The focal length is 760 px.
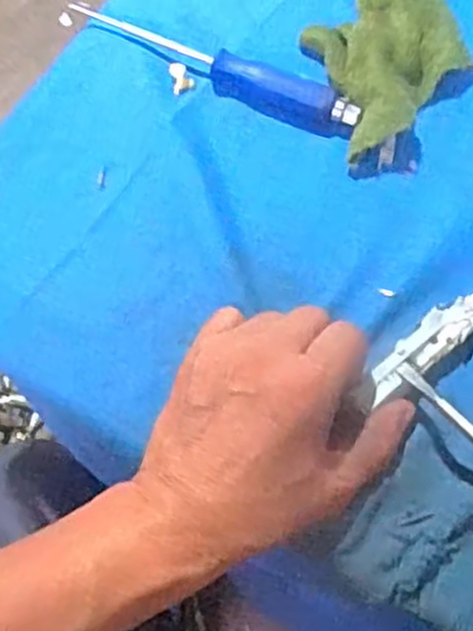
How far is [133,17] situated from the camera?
1.528 feet

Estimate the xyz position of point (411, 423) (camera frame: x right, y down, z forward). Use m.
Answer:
(0.082, 0.050, 0.360)

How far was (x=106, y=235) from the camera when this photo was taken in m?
0.411

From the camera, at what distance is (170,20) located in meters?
0.469

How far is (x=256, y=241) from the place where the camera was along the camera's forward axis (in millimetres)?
405

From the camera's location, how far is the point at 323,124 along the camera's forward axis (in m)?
0.432

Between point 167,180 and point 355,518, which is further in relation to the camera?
point 167,180

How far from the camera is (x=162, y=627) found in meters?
0.796

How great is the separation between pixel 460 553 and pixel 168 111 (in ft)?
0.924

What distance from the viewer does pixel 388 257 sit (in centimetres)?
40.3

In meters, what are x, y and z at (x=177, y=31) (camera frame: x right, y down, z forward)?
(-0.037, -0.176, 0.465)

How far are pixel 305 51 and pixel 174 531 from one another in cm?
29.5

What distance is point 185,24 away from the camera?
468 millimetres

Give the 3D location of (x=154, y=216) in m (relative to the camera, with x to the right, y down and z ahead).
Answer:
(-0.045, -0.055, 0.415)

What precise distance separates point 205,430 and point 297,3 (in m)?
0.294

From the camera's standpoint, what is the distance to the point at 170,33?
0.464m

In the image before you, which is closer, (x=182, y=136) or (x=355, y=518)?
(x=355, y=518)

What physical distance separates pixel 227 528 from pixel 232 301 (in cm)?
12.2

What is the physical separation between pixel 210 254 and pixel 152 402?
8.5cm

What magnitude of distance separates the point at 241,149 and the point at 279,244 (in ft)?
0.217
